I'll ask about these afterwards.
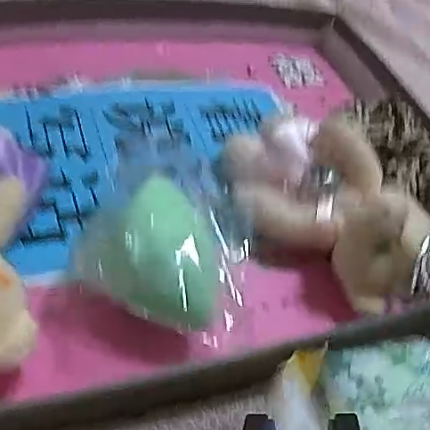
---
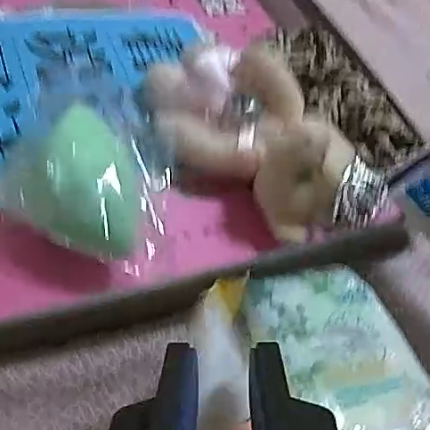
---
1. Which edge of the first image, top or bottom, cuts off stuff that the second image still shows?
Bottom.
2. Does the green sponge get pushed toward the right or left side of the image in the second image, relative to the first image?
Left.
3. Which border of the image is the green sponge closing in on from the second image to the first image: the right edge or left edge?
Right edge.
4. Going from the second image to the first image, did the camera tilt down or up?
Up.
